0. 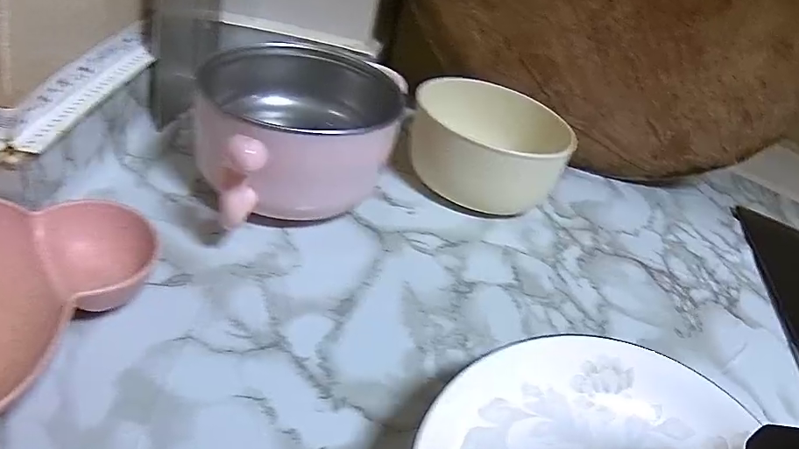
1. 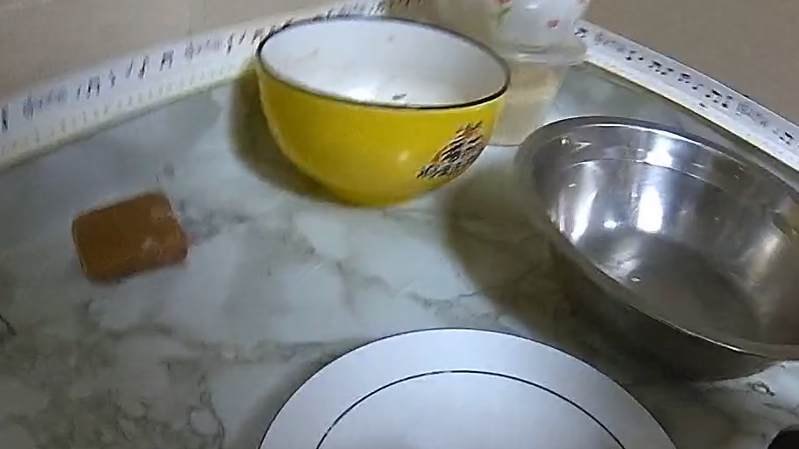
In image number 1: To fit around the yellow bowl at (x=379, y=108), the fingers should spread 114 millimeters.
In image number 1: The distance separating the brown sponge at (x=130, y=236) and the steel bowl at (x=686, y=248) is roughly 293 millimeters.
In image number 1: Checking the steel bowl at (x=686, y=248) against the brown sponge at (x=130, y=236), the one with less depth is the brown sponge.
